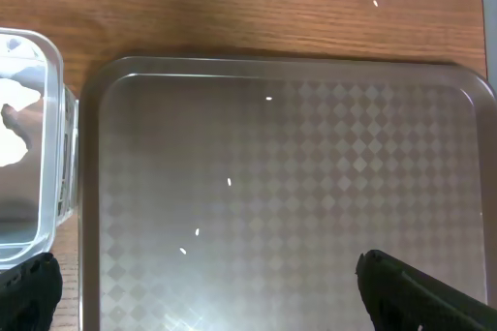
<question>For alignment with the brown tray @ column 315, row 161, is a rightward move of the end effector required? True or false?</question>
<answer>True</answer>
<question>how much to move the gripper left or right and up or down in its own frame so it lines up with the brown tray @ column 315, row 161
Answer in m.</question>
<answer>You'd move 0.104 meters right and 0.063 meters down.</answer>
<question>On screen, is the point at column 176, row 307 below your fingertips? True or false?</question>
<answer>True.</answer>
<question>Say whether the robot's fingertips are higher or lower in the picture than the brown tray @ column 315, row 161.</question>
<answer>In the picture, the robot's fingertips appear lower than the brown tray @ column 315, row 161.</answer>
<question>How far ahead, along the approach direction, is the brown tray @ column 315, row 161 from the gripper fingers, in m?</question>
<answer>0.198 meters or so.</answer>
